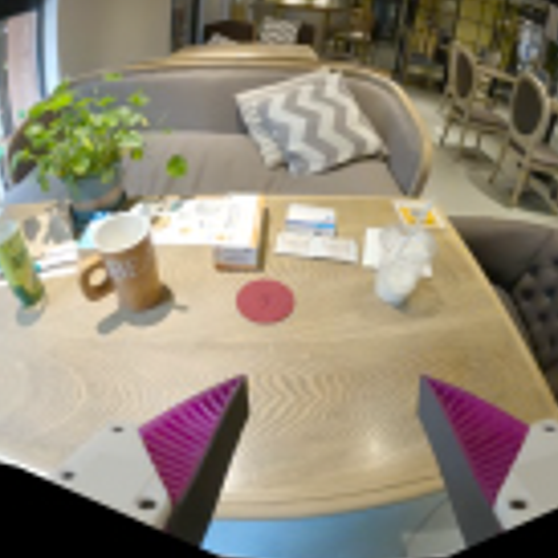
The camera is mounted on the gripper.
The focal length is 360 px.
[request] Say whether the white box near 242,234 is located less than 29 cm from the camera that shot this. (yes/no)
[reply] No
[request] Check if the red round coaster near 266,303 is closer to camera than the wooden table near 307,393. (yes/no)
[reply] No
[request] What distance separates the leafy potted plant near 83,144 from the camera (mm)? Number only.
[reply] 545
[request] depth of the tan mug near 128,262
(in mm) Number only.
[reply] 456
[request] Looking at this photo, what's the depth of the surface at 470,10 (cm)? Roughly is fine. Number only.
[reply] 420
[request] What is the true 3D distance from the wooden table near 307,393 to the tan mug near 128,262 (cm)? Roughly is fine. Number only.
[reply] 29
